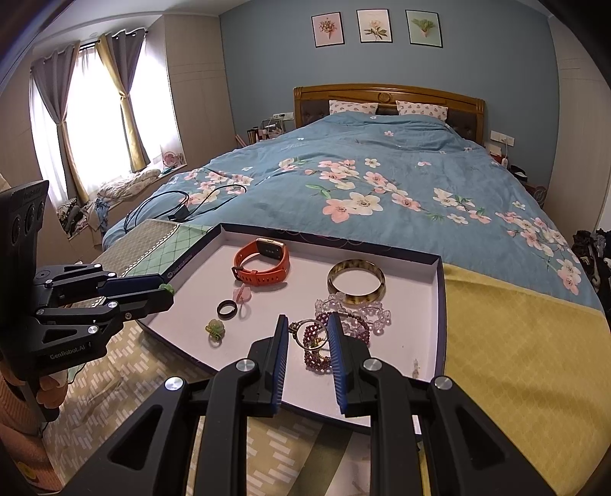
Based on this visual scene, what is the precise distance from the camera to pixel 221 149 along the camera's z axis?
8.041ft

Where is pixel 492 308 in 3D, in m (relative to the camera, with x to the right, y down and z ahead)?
(0.200, 0.048, 0.192)

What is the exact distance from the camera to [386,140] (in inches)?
46.14

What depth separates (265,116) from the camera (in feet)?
7.41

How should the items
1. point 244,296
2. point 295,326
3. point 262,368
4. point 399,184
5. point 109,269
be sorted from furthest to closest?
point 399,184, point 109,269, point 244,296, point 295,326, point 262,368

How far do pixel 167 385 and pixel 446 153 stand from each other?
4.819 feet

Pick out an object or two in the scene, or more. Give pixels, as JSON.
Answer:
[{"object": "black ring", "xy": [228, 307]}, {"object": "blue floral quilt", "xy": [382, 183]}, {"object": "purple bead bracelet", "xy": [313, 340]}, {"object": "small green ring", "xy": [214, 328]}]

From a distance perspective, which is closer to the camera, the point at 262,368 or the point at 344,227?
the point at 262,368

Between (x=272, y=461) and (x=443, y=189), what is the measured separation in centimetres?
85.2

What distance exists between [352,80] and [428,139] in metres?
1.05

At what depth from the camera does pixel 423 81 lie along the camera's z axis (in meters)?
1.37

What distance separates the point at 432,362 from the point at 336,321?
112 mm

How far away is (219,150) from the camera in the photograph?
242.4 centimetres

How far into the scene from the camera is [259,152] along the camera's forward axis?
3.784 feet

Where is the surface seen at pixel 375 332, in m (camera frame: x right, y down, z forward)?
(0.062, 0.061, 0.199)

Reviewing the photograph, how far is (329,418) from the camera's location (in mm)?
122

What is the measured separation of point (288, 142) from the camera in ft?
4.09

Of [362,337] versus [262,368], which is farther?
[362,337]
